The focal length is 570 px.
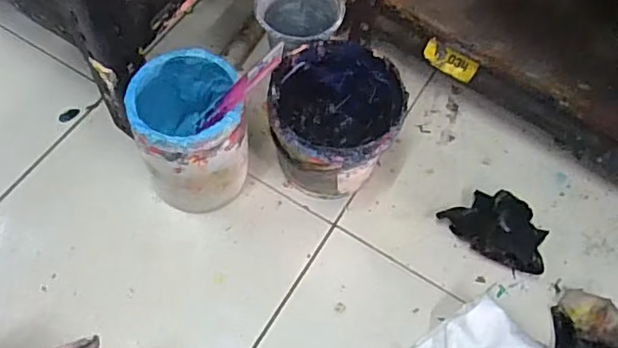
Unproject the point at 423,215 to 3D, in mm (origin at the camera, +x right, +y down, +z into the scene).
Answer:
(122, 44, 610)

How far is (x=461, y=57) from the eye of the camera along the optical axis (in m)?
0.624

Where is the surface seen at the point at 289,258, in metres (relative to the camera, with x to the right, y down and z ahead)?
(-0.020, 0.085, 0.578)

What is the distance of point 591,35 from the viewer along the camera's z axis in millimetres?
629

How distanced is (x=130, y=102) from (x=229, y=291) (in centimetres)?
20.3

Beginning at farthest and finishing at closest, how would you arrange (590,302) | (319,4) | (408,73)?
(408,73)
(319,4)
(590,302)

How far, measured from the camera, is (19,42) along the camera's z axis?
0.685 meters

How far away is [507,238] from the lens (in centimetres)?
56.0

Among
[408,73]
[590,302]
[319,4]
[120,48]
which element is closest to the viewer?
[120,48]

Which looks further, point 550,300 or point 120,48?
point 550,300

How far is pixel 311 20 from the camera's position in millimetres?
636

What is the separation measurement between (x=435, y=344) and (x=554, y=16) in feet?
1.257

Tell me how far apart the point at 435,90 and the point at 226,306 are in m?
0.356

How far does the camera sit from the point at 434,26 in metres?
0.631

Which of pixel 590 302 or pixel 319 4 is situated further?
pixel 319 4

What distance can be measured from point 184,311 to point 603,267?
42.8 centimetres

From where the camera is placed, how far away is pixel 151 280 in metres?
0.557

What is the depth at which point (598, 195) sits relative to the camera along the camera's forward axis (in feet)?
2.093

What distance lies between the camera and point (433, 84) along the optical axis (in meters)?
0.697

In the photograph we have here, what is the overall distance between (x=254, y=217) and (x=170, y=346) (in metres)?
0.150

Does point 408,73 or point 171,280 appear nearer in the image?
point 171,280

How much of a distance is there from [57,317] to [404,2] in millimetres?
472

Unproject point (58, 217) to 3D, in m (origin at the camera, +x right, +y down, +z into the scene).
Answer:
(-0.255, 0.045, 0.583)
